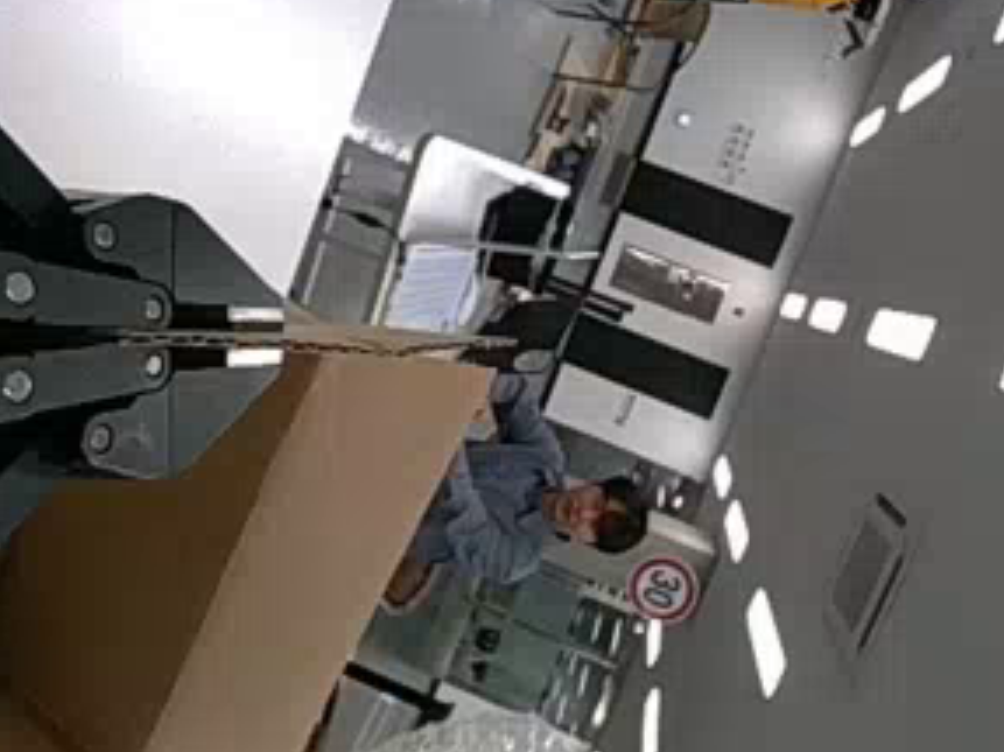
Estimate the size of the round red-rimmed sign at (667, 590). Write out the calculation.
Physical size ~ 45.5 cm
Endpoints: (631, 578), (697, 600)
Size in pixels = sqrt((697 - 631)**2 + (600 - 578)**2) = 70 px
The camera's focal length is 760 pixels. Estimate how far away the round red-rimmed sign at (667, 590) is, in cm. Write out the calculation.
Distance = focal length * physical size / size in pixels = 760 * 45.5 / 70 = 494.0 cm
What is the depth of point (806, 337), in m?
8.26
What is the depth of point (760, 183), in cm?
1024.2
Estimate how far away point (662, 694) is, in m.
8.04
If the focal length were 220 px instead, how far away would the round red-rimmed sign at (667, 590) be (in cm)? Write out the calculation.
Distance = focal length * physical size / size in pixels = 220 * 45.5 / 70 = 143.0 cm
